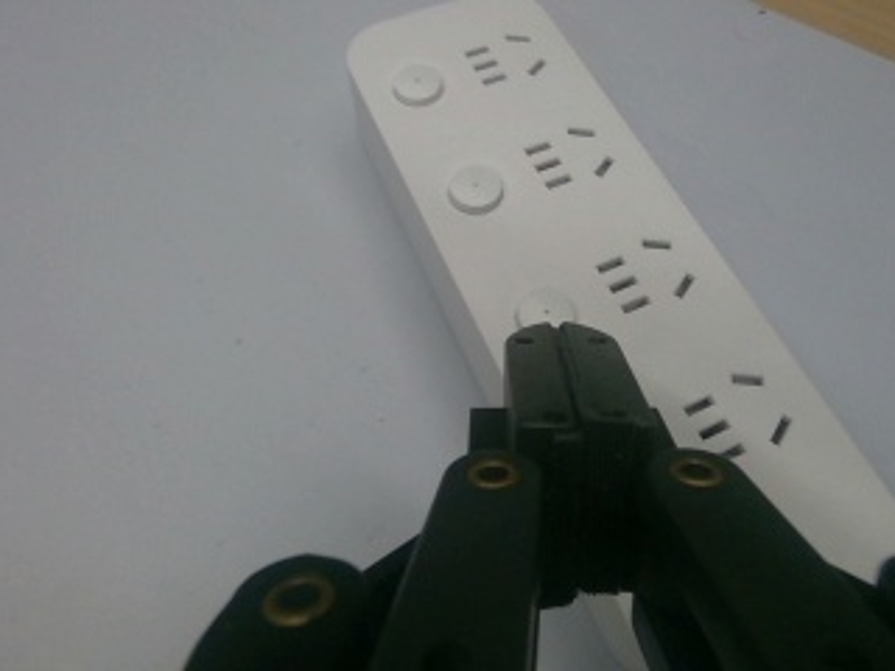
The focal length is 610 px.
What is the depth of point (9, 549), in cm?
15.2
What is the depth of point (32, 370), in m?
0.172
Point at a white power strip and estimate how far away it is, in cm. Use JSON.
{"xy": [557, 233], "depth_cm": 15.9}
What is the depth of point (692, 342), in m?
0.147
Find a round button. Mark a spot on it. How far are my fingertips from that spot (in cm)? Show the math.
Where the fingertips would meet: at (536, 370), depth ≈ 11.2 cm
Round button: at (474, 185), depth ≈ 16.3 cm
Ahead = object depth - fingertip depth = 16.3 - 11.2 = 5.1 cm
Right of the fingertips ≈ -1.3 cm
Down from the fingertips ≈ -4.7 cm
Distance = √(ahead² + right² + down²) = √(5.1² + (-1.3)² + (-4.7)²) = 7.1 cm
